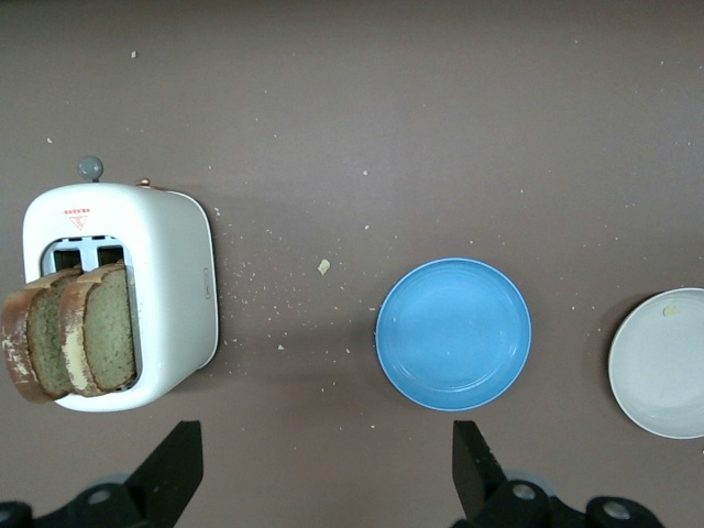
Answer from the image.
Question: The point at column 304, row 52 — depth? No need to be exact.
Answer: I'd say 54cm.

Question: What is the distance between the point at column 304, row 52 and the point at column 265, row 350, measured point to point? No need to be exact.
Answer: Looks like 39cm.

Question: Check whether the distance from the camera to the point at column 265, row 350 is below 100cm.
Answer: yes

